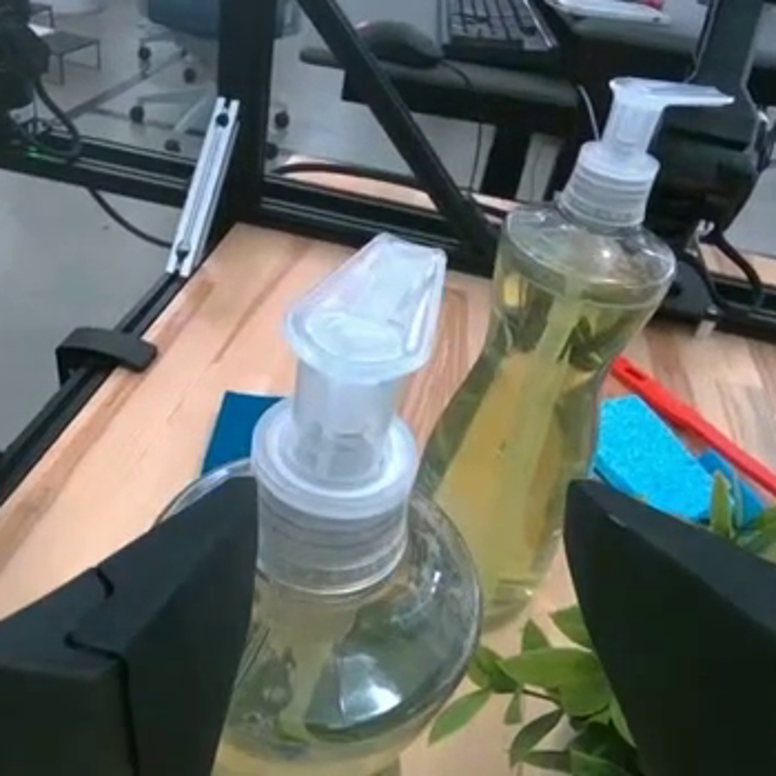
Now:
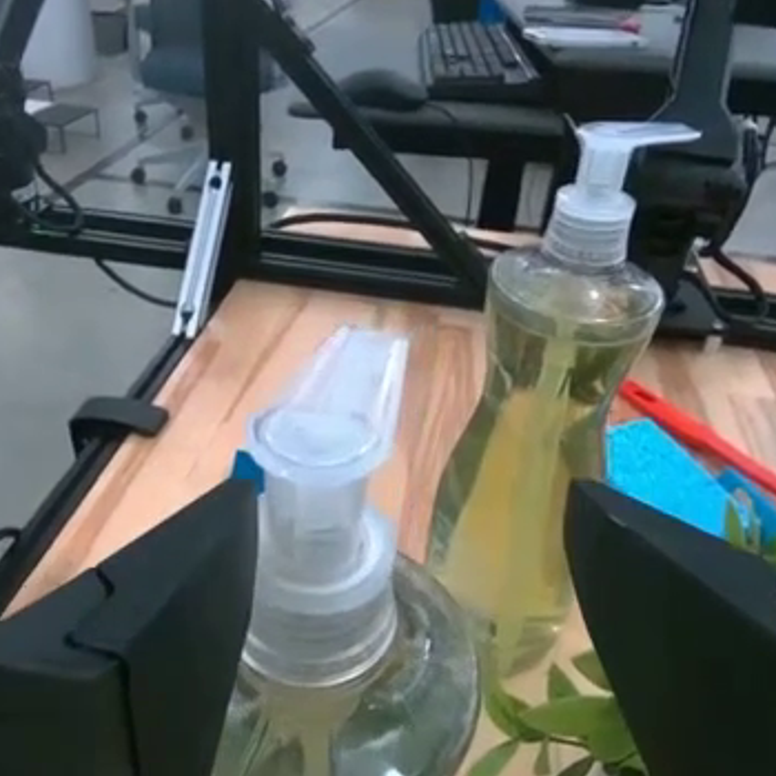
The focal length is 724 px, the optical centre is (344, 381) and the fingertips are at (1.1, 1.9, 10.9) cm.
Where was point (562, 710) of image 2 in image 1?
[536, 661]
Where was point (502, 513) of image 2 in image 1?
[489, 471]
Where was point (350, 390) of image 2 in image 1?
[386, 297]
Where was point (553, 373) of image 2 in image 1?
[556, 333]
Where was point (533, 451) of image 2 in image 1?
[528, 411]
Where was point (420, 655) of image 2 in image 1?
[422, 584]
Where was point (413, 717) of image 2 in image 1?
[409, 642]
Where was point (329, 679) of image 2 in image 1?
[335, 588]
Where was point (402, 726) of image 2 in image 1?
[397, 648]
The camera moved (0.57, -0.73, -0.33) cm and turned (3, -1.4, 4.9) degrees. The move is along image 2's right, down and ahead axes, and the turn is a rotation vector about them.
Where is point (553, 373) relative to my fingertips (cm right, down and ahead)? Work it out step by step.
In image 1: (556, 333)
Lens distortion: small
Without the rotation = (556, 333) rotated by (-3, 1.4, -4.9) degrees = (571, 352)
Parallax in y = 352 - 373 = -21 px
Pixels from centre = 352 - 381 = -29 px
Depth = (focal length * move down - pixels from centre * move ahead) / parallax = (724 * (-0.73) - (-29) * (-0.33)) / (-21) = (-528.52 - 9.57) / (-21) = -538.09 / (-21) = 25.6 cm
Right of the camera = (x - centre x) * depth / focal length = (553 - 344) * 25.6 / 724 = 7.4 cm
Down from the camera = (y - centre y) * depth / focal length = (373 - 381) * 25.6 / 724 = -0.3 cm
From the fingertips = (right, down, depth) - fingertips = (7.4, -0.3, 25.6) - (1.1, 1.9, 10.9) = (6.3, -2.2, 14.7) cm
Would the fingertips close on that exact spot? no
